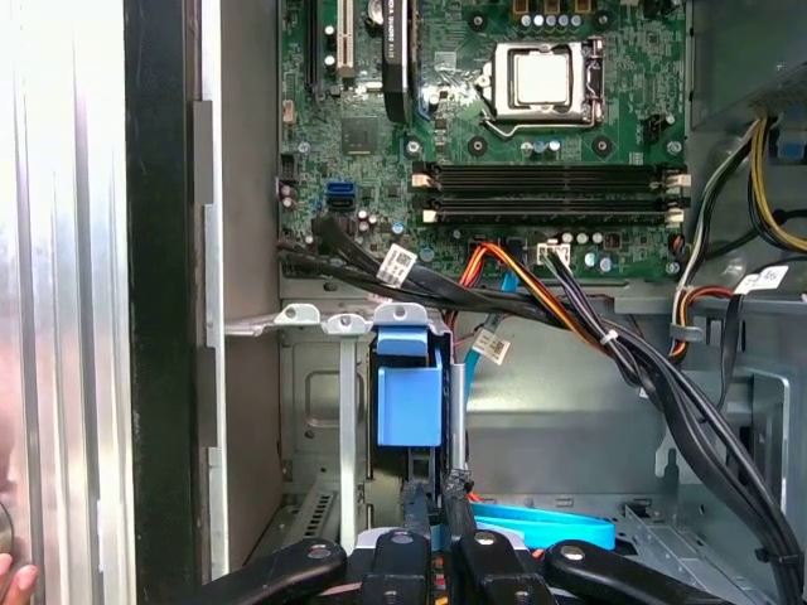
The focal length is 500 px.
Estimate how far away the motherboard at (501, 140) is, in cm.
30.3
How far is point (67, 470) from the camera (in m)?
0.329
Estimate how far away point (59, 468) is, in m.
0.329
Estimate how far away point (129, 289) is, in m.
0.149
